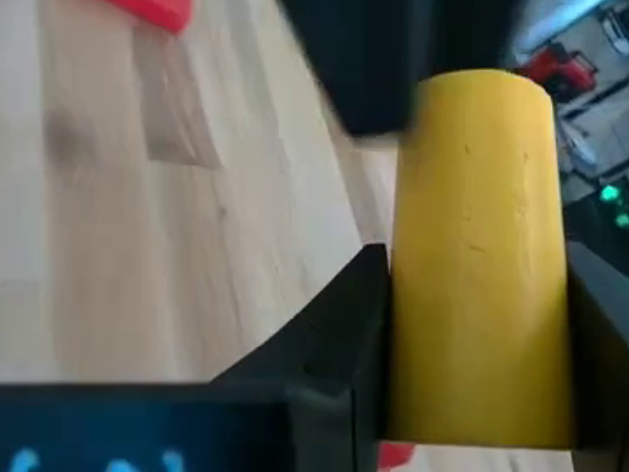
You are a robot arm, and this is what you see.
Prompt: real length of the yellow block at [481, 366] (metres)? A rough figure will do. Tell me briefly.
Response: In real life, the yellow block at [481, 366] is about 0.06 m long.

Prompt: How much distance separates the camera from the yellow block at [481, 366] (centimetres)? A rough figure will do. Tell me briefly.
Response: The z-distance from the camera to the yellow block at [481, 366] is 8 cm.

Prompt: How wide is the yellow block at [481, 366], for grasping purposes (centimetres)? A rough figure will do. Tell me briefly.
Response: For the yellow block at [481, 366], the width is 3 cm.

